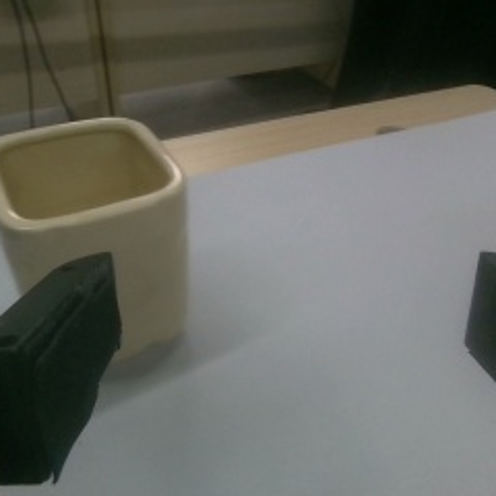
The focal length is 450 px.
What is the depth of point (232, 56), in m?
1.598
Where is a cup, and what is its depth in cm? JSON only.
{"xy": [85, 189], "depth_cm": 25.2}
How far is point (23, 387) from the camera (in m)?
0.064
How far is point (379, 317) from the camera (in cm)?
29.2
